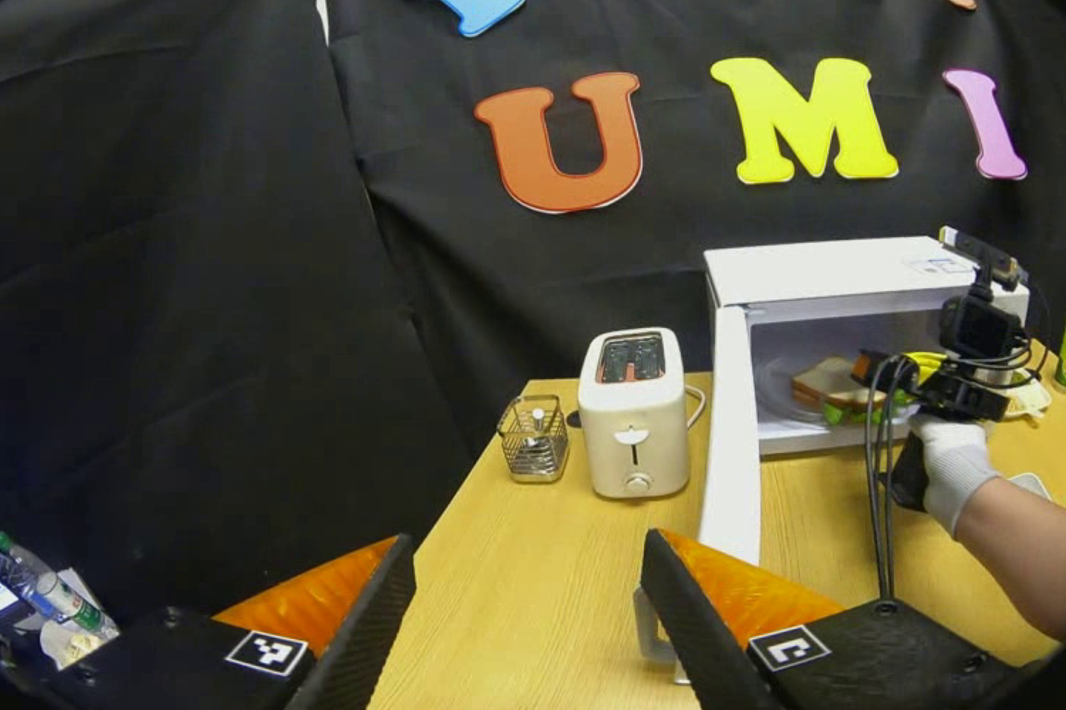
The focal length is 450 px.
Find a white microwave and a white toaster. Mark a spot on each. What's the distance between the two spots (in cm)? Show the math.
White microwave: pixel (837, 271), depth ≈ 46.0 cm
White toaster: pixel (637, 411), depth ≈ 45.4 cm
Offset in the image plane ≈ 31.9 cm
Depth offset = 46.0 - 45.4 = 0.6 cm
Total distance = sqrt(offset in the image plane^2 + depth offset^2) = sqrt(31.9^2 + 0.6^2) = 31.9 cm
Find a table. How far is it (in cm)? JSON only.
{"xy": [540, 683], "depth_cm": 29.4}
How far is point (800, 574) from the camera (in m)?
0.34
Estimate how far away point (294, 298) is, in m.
0.69
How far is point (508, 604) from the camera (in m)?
0.39
